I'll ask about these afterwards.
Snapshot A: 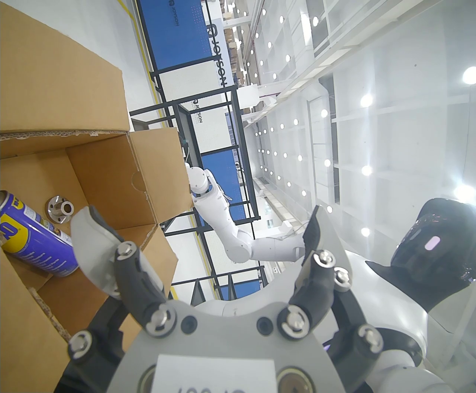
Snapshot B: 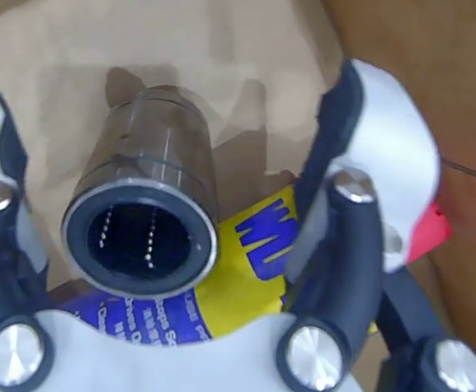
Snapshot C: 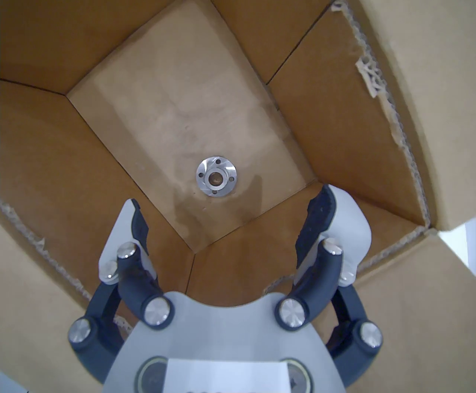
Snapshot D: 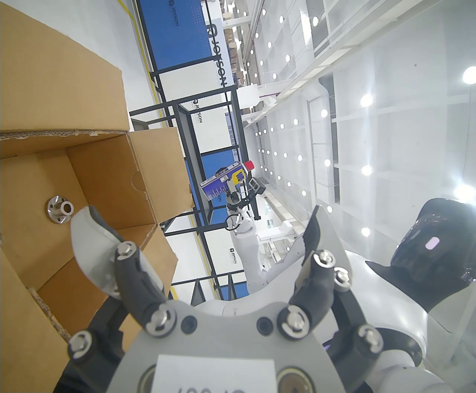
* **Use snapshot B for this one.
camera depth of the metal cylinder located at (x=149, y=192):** 0.11 m
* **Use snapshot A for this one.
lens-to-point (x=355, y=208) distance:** 5.18 m
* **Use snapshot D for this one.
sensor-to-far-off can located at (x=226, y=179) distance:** 0.58 m
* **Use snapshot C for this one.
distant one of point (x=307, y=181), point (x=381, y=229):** Point (x=307, y=181)
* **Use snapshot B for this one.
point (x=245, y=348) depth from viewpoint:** 0.07 m
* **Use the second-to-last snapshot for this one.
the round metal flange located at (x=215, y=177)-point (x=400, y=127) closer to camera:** Point (x=400, y=127)
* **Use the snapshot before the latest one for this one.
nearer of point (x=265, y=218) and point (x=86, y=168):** Point (x=86, y=168)
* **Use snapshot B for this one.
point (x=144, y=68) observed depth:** 0.18 m
